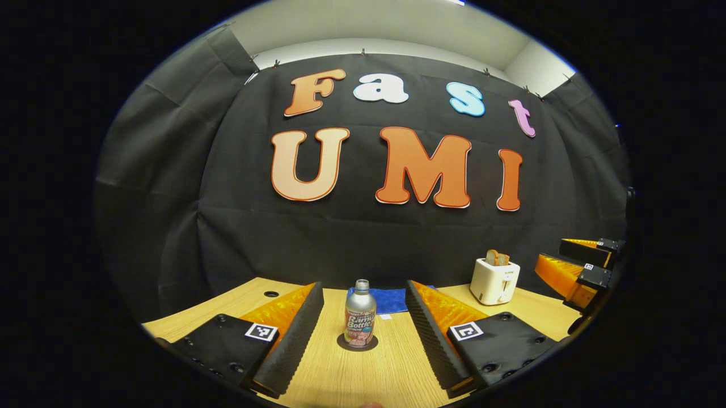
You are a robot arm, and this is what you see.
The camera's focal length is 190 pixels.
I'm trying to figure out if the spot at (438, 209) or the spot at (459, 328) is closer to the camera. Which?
The spot at (459, 328) is closer.
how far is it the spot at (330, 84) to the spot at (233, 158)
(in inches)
24.0 in
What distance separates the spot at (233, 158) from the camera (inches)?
26.1 in or so.
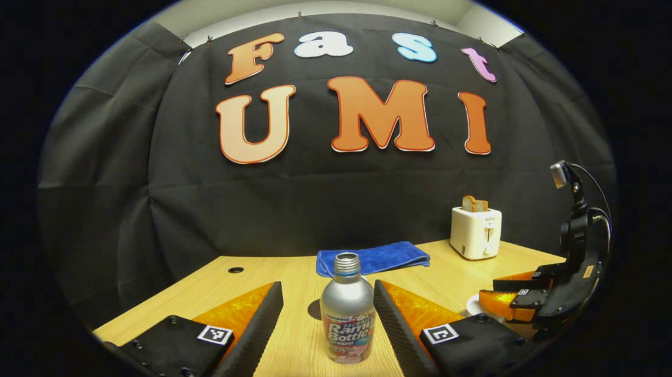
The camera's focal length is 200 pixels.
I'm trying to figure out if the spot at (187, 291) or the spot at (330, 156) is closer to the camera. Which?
The spot at (187, 291) is closer.
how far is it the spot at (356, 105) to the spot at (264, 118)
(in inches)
13.6 in
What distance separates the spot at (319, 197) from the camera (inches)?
27.6 in or so.
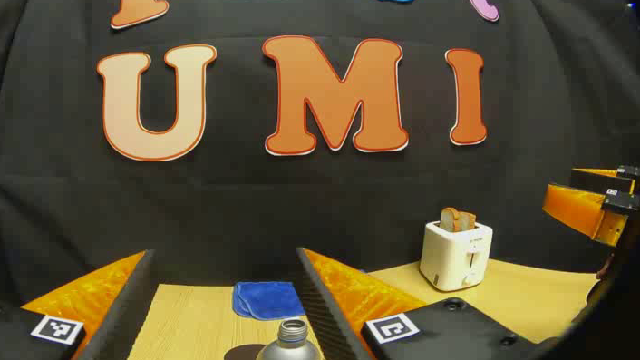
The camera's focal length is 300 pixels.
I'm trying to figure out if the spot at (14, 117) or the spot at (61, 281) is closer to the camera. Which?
The spot at (14, 117) is closer.
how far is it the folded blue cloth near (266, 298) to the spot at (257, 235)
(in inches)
8.1 in
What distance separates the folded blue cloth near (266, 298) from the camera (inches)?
25.0 in or so.
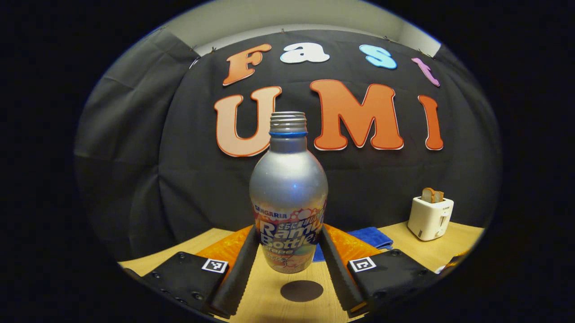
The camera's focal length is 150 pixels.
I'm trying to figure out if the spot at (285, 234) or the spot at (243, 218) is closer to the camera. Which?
The spot at (285, 234) is closer.
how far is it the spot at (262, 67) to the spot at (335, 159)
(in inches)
23.8 in
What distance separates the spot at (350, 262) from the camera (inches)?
2.6 in or so.
